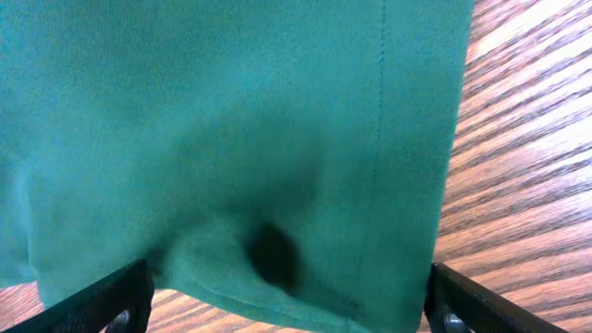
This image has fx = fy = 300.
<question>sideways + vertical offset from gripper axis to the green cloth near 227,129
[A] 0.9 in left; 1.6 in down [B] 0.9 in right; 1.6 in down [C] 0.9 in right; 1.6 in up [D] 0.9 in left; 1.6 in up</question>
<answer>D</answer>
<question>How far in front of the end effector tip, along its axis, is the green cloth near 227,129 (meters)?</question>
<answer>0.027 m</answer>
